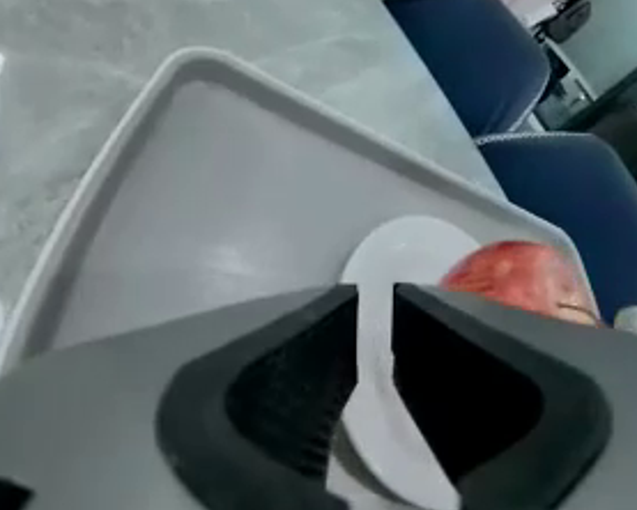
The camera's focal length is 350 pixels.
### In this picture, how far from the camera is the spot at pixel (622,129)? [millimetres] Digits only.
2271

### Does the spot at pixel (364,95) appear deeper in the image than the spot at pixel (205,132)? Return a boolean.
True

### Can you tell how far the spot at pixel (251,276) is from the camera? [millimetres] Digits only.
158

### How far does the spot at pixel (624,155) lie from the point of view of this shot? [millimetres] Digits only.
2343

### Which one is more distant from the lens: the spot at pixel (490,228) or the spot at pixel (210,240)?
spot at pixel (490,228)

